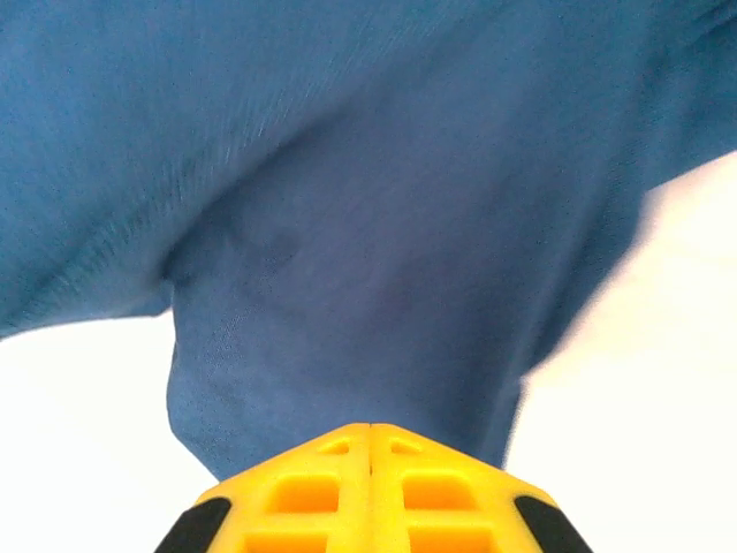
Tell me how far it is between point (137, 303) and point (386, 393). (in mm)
93 millimetres.
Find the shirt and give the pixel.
(346, 230)
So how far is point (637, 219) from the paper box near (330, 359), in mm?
Paper box not found.
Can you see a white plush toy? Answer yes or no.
No.
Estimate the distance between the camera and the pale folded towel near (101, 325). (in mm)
Not in the image.
